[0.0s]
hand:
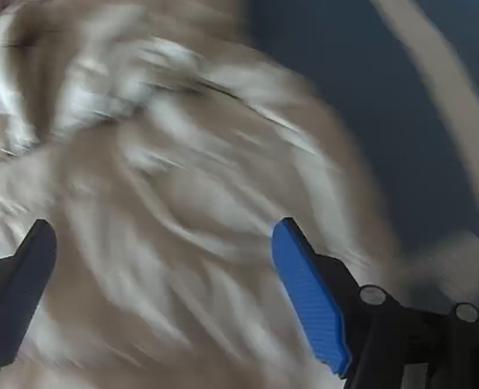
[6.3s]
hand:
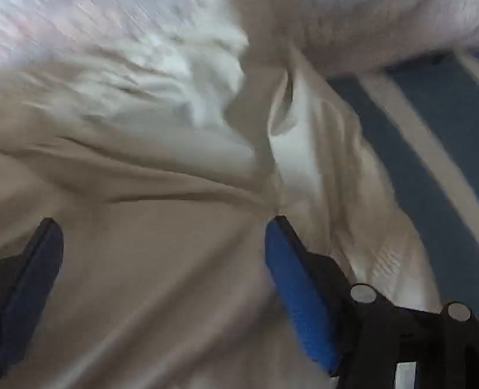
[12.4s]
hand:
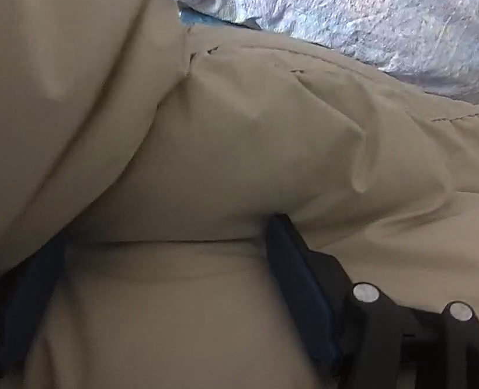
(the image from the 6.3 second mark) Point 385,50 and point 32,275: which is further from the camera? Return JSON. {"value": "point 385,50"}
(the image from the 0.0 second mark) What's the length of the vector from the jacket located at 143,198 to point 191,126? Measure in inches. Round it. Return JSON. {"value_in": 2}
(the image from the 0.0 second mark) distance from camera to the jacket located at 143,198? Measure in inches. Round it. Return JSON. {"value_in": 7}
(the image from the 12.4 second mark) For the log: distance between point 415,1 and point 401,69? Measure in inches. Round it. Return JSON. {"value_in": 3}
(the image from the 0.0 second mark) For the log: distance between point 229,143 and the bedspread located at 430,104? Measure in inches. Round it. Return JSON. {"value_in": 5}
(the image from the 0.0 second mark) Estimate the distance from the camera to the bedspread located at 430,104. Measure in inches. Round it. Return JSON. {"value_in": 8}
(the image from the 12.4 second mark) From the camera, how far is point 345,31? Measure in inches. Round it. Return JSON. {"value_in": 13}
